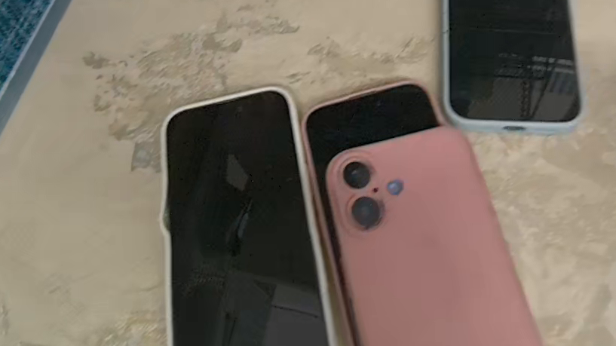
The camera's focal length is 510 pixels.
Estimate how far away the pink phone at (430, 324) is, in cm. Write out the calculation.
Real size ≈ 7.3 cm
Edge pixels: (362, 342), (526, 301)
Size in pixels = √((526 − 362)² + (342 − 301)²) = 169 px
Depth = focal length × real size / size in pixels = 510 × 7.3 / 169 = 22.0 cm
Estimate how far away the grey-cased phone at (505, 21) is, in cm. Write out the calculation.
Real size ≈ 7.2 cm
Edge pixels: (441, 21), (571, 21)
Size in pixels = 571 − 441 = 130 px
Depth = focal length × real size / size in pixels = 510 × 7.2 / 130 = 28.2 cm
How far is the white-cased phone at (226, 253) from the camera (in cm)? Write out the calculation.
Real size ≈ 7.3 cm
Edge pixels: (168, 257), (317, 247)
Size in pixels = √((317 − 168)² + (257 − 247)²) = 149 px
Depth = focal length × real size / size in pixels = 510 × 7.3 / 149 = 25.0 cm
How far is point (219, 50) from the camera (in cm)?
30.4
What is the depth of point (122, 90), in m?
0.297
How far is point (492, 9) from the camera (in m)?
0.291
